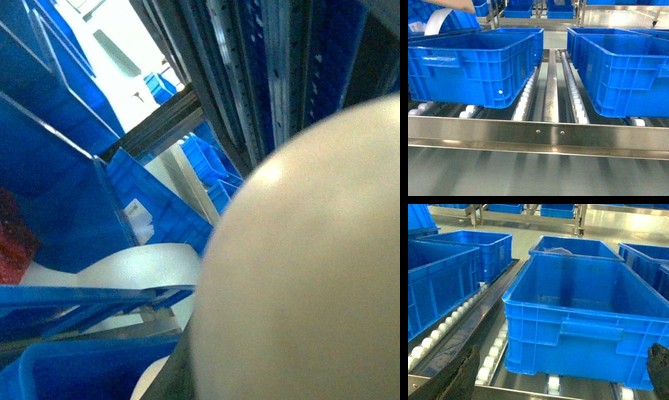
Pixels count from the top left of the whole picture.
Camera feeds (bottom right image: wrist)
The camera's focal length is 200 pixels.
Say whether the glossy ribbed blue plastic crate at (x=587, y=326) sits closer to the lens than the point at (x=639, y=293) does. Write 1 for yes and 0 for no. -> 1
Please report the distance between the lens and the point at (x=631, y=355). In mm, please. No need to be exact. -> approximately 363 mm
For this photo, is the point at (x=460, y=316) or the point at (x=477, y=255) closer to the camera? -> the point at (x=460, y=316)
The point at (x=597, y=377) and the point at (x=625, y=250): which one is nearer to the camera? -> the point at (x=597, y=377)
